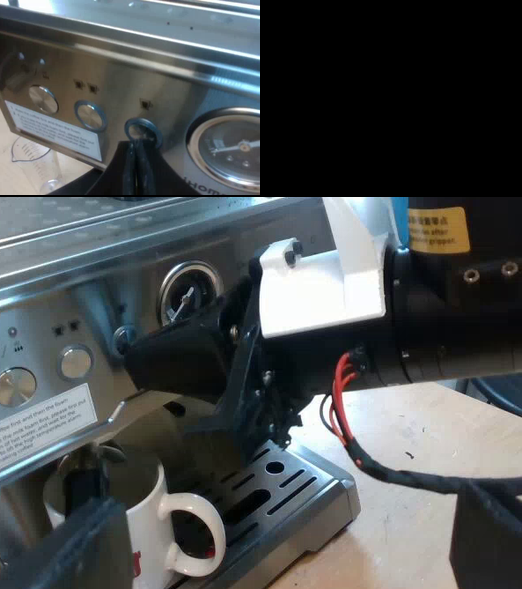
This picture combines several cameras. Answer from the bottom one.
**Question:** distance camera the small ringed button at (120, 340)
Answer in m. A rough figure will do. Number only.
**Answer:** 0.28

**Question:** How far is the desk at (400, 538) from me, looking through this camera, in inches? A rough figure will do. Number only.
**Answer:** 20

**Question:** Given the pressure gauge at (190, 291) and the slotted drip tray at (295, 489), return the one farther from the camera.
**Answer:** slotted drip tray

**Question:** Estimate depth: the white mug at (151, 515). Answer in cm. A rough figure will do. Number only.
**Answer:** 36

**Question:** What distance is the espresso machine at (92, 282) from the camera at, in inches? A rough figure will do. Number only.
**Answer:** 10

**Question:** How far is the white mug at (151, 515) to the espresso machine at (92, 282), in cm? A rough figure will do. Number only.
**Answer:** 17

